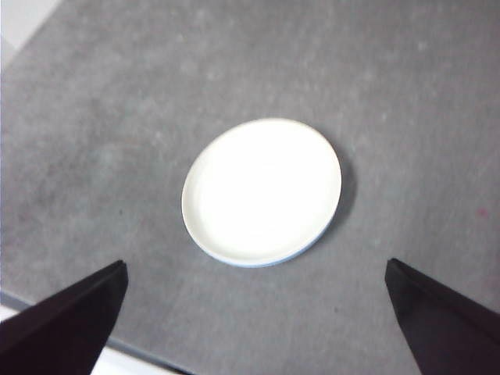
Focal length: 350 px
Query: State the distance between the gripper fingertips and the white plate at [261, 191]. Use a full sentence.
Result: From the end effector fingertips to the white plate at [261, 191] it is 33.7 cm.
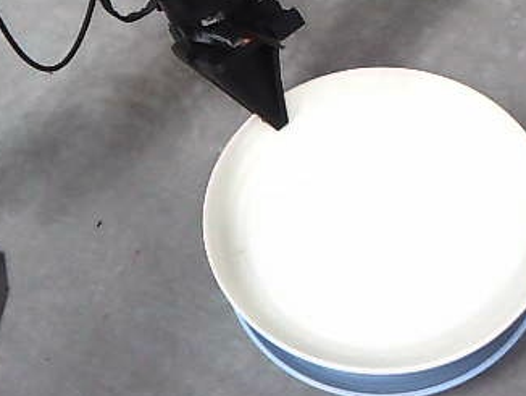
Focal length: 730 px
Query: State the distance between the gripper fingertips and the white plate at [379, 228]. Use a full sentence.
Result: From the end effector fingertips to the white plate at [379, 228] it is 33.2 cm.
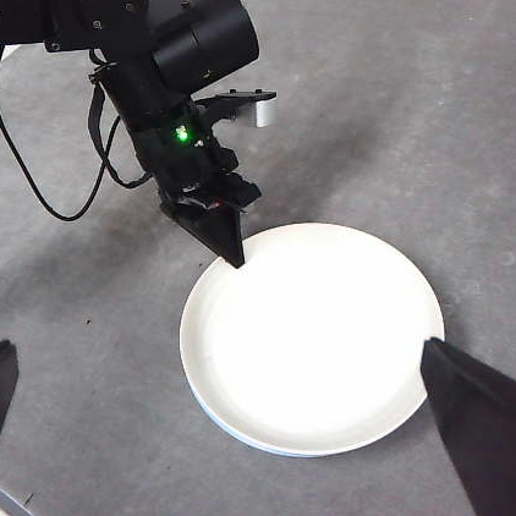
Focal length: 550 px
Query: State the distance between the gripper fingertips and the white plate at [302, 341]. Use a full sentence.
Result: From the end effector fingertips to the white plate at [302, 341] it is 35.7 cm.
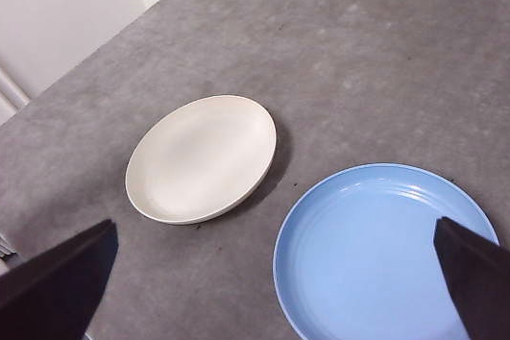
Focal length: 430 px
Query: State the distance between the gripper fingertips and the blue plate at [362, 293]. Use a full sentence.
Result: From the end effector fingertips to the blue plate at [362, 293] it is 30.8 cm.
